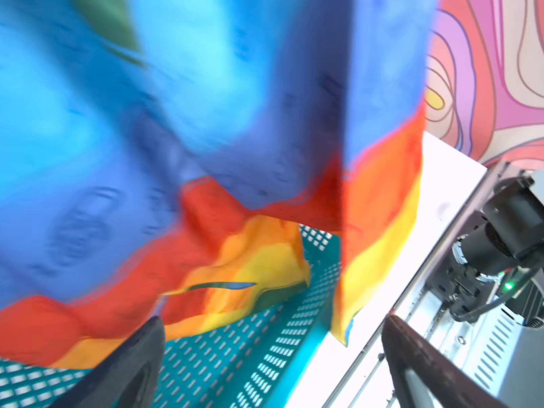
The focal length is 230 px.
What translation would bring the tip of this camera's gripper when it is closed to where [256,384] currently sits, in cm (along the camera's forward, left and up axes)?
(12.2, 1.5, -11.0)

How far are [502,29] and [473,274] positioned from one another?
1.442ft

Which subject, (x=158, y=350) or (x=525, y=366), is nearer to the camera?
(x=158, y=350)

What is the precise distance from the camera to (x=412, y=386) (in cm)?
8.0

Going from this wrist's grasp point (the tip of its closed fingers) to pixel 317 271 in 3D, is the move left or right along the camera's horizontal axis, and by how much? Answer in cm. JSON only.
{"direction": "right", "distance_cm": 6.4}

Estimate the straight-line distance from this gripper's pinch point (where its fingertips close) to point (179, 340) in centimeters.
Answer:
23.8

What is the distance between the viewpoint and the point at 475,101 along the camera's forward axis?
1.672 feet

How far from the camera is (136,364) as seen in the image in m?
0.078

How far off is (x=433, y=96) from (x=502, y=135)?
0.166 metres

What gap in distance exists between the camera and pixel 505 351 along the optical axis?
0.298 meters

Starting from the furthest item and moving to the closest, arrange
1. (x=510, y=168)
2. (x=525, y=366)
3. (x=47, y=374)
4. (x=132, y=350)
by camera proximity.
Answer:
(x=510, y=168) > (x=525, y=366) > (x=47, y=374) > (x=132, y=350)

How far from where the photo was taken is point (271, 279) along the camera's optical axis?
0.756 feet

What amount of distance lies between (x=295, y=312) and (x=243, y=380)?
88mm

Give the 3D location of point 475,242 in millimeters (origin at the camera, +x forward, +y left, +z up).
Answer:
(334, -299, -53)

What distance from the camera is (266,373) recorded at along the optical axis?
8.57 inches

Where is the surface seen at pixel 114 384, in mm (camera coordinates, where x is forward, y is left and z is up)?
(68, 47, -50)

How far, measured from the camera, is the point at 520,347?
30.2 cm

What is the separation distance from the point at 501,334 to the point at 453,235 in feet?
0.471

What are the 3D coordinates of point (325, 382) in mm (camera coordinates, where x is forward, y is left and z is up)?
(269, -62, -196)

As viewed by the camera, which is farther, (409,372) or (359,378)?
(359,378)

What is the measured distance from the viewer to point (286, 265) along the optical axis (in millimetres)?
225

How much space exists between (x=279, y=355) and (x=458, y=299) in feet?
0.901

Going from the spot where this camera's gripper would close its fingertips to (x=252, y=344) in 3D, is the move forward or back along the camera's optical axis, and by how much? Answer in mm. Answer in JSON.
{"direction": "forward", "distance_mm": 185}

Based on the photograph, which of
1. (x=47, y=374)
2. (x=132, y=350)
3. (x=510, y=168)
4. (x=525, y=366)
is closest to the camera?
(x=132, y=350)

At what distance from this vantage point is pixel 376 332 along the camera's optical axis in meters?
0.305
